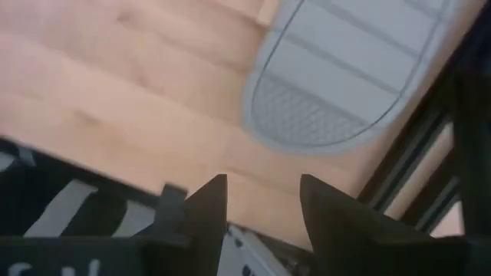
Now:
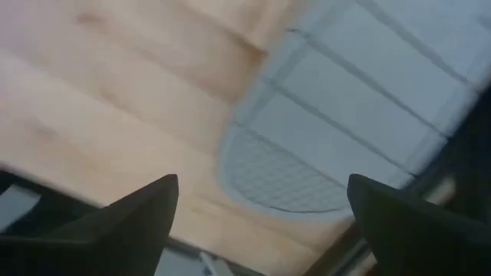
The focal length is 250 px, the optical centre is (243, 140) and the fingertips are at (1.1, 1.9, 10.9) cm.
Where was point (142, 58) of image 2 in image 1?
[169, 45]
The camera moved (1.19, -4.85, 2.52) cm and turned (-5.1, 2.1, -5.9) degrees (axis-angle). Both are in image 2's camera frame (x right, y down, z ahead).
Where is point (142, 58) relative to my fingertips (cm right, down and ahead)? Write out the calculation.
Same point in image 1: (169, 45)
Lens distortion: small
Without the rotation = (169, 45) rotated by (5.1, -2.1, 5.9) degrees = (168, 9)
Shift in y = 9 - 58 = -49 px
Pixels from centre = 9 - 140 = -131 px
Depth = (focal length * move down - pixels from centre * move ahead) / shift = (250 * (-4.85) - (-131) * 2.52) / (-49) = (-1212.5 - (-330.12)) / (-49) = -882.38 / (-49) = 18.0 cm
Right of the camera = (x - centre x) * depth / focal length = (142 - 243) * 18.0 / 250 = -7.3 cm
Down from the camera = (y - centre y) * depth / focal length = (58 - 140) * 18.0 / 250 = -5.9 cm
From the fingertips = (right, down, depth) - fingertips = (-7.3, -5.9, 18.0) - (1.1, 1.9, 10.9) = (-8.4, -7.8, 7.1) cm
Would the fingertips close on that exact spot? no
